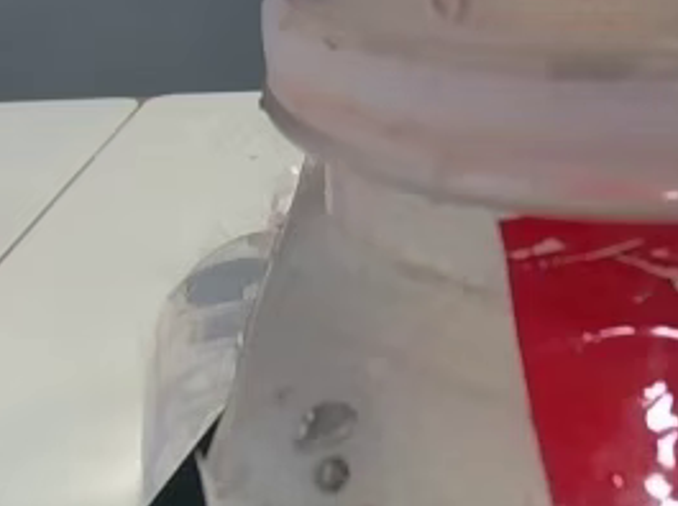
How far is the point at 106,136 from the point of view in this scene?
0.536 meters

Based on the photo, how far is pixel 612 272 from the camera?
0.187ft

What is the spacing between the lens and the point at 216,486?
0.207ft

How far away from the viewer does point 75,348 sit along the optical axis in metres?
0.356
